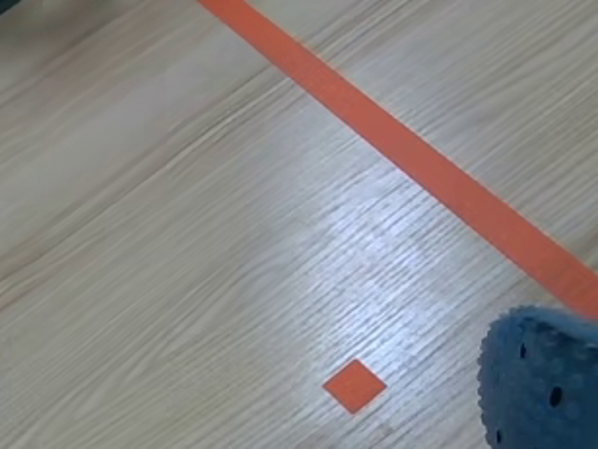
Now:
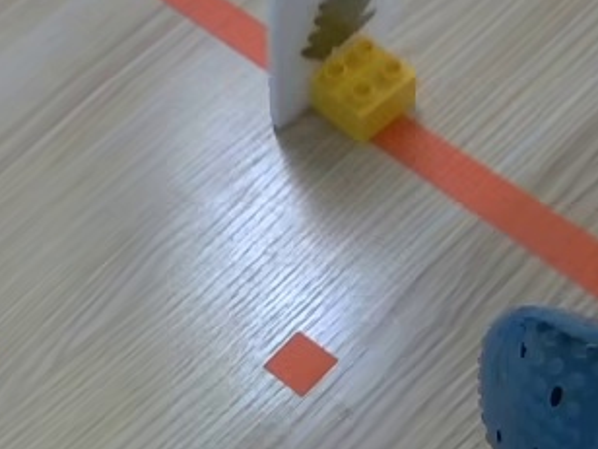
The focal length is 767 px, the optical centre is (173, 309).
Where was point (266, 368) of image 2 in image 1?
[325, 387]
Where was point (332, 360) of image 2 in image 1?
[382, 386]
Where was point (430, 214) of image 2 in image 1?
[483, 267]
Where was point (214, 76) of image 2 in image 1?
[307, 130]
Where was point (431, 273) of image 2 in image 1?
[478, 318]
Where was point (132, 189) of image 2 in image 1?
[227, 224]
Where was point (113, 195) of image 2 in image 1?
[210, 227]
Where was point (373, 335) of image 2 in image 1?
[421, 367]
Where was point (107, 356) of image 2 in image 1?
[192, 364]
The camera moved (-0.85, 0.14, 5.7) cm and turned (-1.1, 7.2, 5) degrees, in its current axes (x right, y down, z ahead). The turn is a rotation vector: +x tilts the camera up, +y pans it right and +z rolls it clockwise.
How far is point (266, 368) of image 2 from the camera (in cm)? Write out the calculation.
Same point in image 1: (325, 387)
Lens distortion: small
Corrected for the turn = (325, 387) rotated by (1.1, -7.2, -5) degrees = (232, 362)
Disparity in x = 232 - 266 = -34 px
Pixels from centre = 232 - 173 = 59 px
Depth = (focal length · move right - pixels from centre · move ahead) / disparity = (767 · (-0.85) - 59 · 5.7) / (-34) = (-651.95 - 336.3) / (-34) = -988.25 / (-34) = 29.1 cm
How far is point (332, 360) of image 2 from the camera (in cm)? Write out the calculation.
Same point in image 1: (382, 386)
Lens distortion: small
Corrected for the turn = (382, 386) rotated by (1.1, -7.2, -5) degrees = (286, 355)
Disparity in x = 286 - 332 = -46 px
Pixels from centre = 286 - 173 = 113 px
Depth = (focal length · move right - pixels from centre · move ahead) / disparity = (767 · (-0.85) - 113 · 5.7) / (-46) = (-651.95 - 644.1) / (-46) = -1296.05 / (-46) = 28.2 cm
